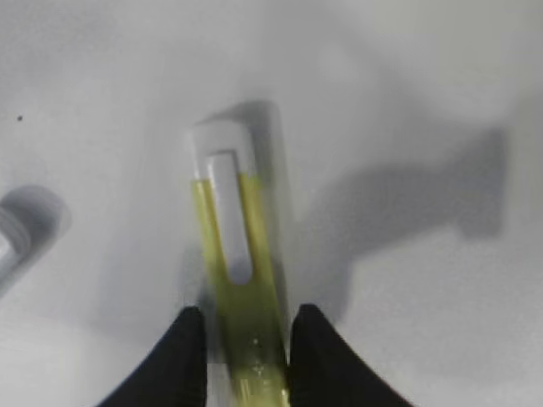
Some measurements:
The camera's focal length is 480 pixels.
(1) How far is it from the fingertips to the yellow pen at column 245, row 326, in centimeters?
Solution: 0.5 cm
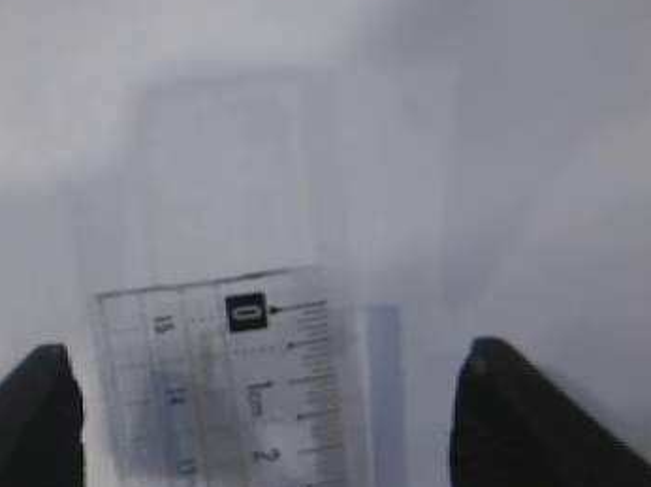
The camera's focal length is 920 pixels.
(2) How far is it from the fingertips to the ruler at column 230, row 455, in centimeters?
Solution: 1.3 cm
